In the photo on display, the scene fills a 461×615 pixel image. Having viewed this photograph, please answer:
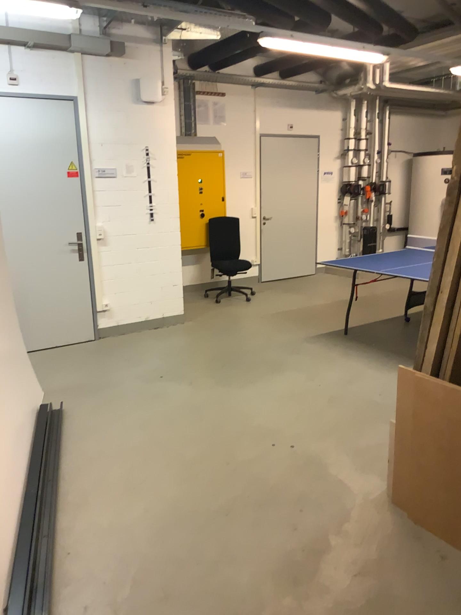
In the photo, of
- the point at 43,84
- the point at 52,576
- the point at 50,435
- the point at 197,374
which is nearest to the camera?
the point at 52,576

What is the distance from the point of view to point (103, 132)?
4.99m

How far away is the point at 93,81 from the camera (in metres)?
4.84

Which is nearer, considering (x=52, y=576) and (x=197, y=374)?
(x=52, y=576)

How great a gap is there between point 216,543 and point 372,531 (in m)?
0.70

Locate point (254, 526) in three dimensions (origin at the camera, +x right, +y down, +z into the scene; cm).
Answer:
(11, 103, 233)

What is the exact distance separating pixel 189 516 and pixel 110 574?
471mm

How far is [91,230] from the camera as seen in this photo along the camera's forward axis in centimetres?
494

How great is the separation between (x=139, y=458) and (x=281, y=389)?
133 centimetres

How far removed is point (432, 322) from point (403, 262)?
275cm

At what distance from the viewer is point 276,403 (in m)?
3.61

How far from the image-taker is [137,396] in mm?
3797

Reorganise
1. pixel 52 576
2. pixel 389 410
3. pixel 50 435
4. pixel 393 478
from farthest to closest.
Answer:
pixel 389 410 → pixel 50 435 → pixel 393 478 → pixel 52 576

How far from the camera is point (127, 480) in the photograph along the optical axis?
271 centimetres

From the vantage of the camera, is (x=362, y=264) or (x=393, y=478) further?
(x=362, y=264)

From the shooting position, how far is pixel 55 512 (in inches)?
96.3

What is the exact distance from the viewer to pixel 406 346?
472 centimetres

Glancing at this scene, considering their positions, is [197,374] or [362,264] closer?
[197,374]

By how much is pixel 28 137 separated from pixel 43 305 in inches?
60.6

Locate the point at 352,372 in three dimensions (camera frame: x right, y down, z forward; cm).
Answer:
(101, 58, 415)

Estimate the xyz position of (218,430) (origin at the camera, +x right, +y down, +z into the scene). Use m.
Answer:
(-0.07, 0.82, 3.25)

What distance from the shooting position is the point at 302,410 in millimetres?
3486

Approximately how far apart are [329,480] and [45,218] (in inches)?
137
